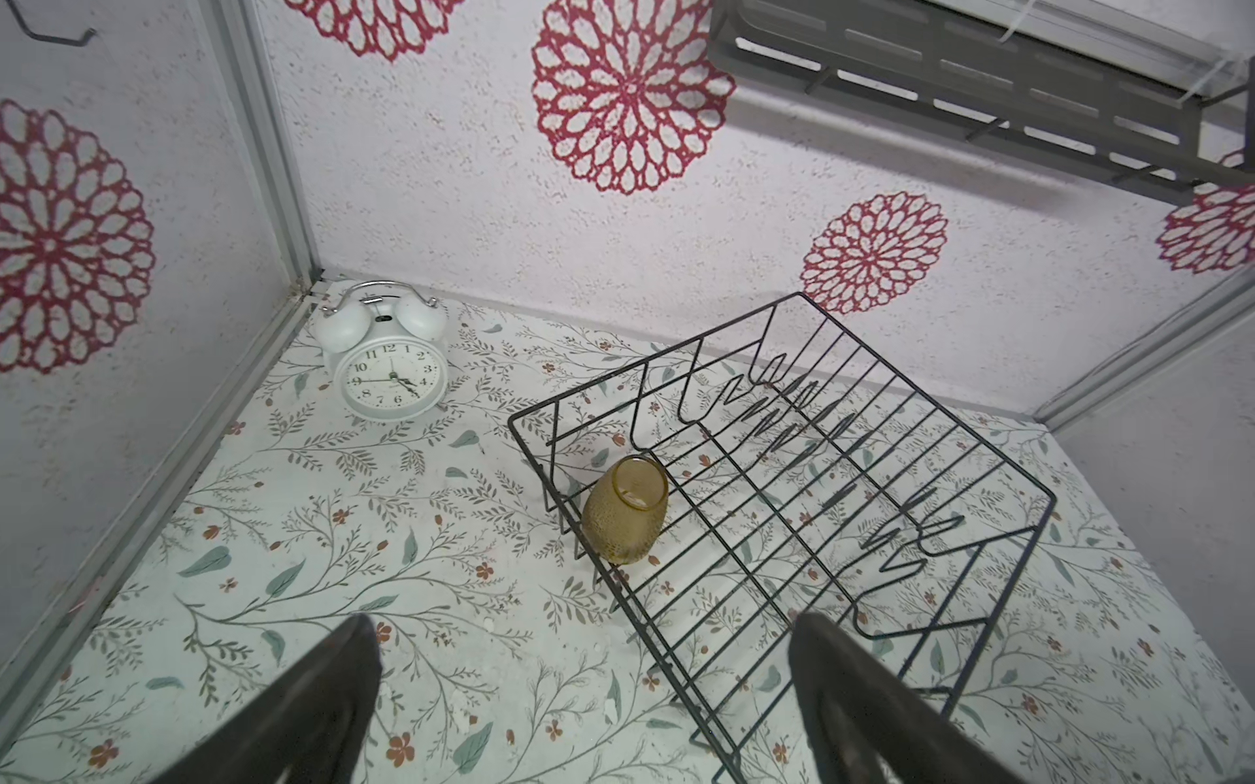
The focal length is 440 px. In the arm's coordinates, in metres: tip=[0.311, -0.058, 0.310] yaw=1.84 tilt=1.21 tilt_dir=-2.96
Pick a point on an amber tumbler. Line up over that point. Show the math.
Amber tumbler: pixel (625, 507)
Going straight down, the gripper lands at: (507, 754)
Gap right in the image ≈ 0.069 m
Gap up in the image ≈ 0.140 m
Image right, in the arm's axes = (cos(yaw), sin(yaw)) = (cos(1.84), sin(1.84)) = (-0.266, 0.964)
Image up, in the arm's axes = (-sin(yaw), cos(yaw)) = (-0.964, -0.266)
Move = gap right × image right + gap up × image up = 0.069 × (-0.266, 0.964) + 0.140 × (-0.964, -0.266) = (-0.153, 0.029) m
New position = tip + move = (0.311, -0.058) + (-0.153, 0.029) = (0.158, -0.029) m
Length of the move = √((-0.153)² + 0.029²) = 0.156 m
Lined up to begin with (within 0.02 m)? 0.156 ≥ 0.02, so no
